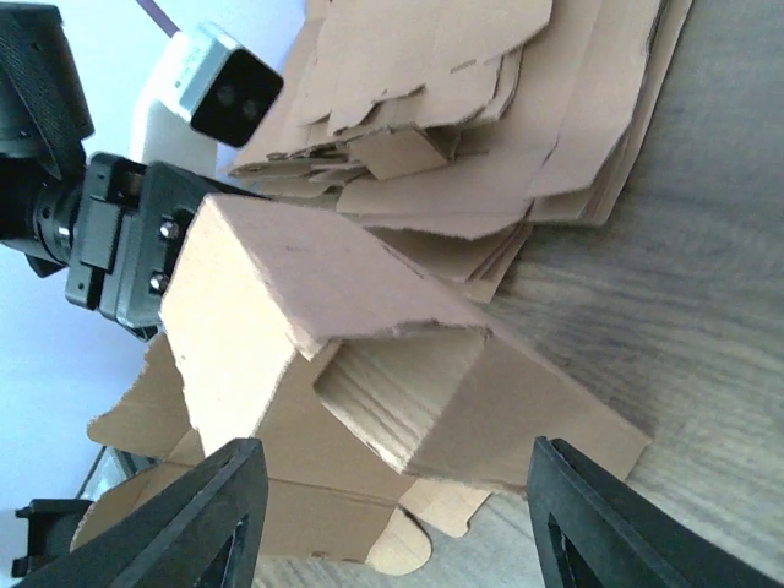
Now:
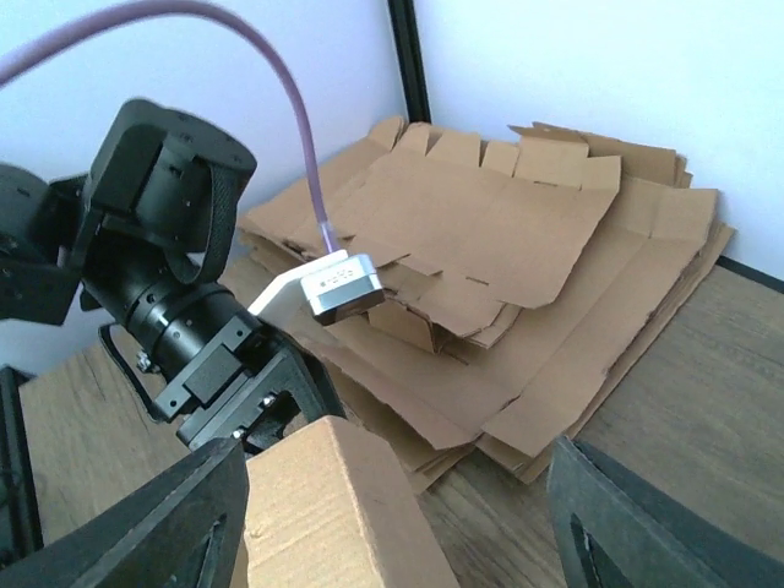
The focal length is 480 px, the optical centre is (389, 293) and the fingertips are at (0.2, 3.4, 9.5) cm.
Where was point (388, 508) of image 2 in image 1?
[310, 254]
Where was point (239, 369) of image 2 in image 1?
[120, 213]
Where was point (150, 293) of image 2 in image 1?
[43, 208]
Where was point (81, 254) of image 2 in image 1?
out of view
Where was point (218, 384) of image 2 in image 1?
[108, 240]
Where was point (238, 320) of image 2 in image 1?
[95, 164]
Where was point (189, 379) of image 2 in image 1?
[81, 253]
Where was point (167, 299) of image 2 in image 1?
[60, 205]
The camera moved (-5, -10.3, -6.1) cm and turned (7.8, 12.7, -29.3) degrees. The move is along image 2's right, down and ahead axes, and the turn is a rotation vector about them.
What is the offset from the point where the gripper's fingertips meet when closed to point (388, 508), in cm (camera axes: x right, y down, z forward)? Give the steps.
Match in image 1: (310, 254)
Lens distortion: small
Corrected for the turn = (310, 254) rotated by (-7.8, -12.7, 29.3) degrees = (215, 253)
Parallax in y = 253 − 508 = -255 px
Pixels from centre = 253 − 293 = -40 px
Depth = (focal length × move down − pixels from centre × move ahead) / parallax = (480 × (-10.3) − (-40) × (-6.1)) / (-255) = (-4944 − 244) / (-255) = -5188 / (-255) = 20.3 cm
Right of the camera = (x − centre x) × depth / focal length = (388 − 389) × 20.3 / 480 = 0.0 cm
Down from the camera = (y − centre y) × depth / focal length = (508 − 293) × 20.3 / 480 = 9.1 cm
From the fingertips = (right, down, depth) − fingertips = (0.0, 9.1, 20.3) − (0.2, 3.4, 9.5) = (-0.2, 5.7, 10.8) cm
Between the fingers? no
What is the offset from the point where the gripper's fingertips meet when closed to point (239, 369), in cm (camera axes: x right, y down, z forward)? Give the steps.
Match in image 1: (120, 213)
Lens distortion: small
Corrected for the turn = (120, 213) rotated by (-7.8, -12.7, 29.3) degrees = (47, 106)
Parallax in y = 106 − 369 = -263 px
Pixels from centre = 106 − 293 = -187 px
Depth = (focal length × move down − pixels from centre × move ahead) / parallax = (480 × (-10.3) − (-187) × (-6.1)) / (-263) = (-4944 − 1140.7) / (-263) = -6084.7 / (-263) = 23.1 cm
Right of the camera = (x − centre x) × depth / focal length = (239 − 389) × 23.1 / 480 = -7.2 cm
Down from the camera = (y − centre y) × depth / focal length = (369 − 293) × 23.1 / 480 = 3.7 cm
From the fingertips = (right, down, depth) − fingertips = (-7.2, 3.7, 23.1) − (0.2, 3.4, 9.5) = (-7.4, 0.3, 13.6) cm
Between the fingers? no
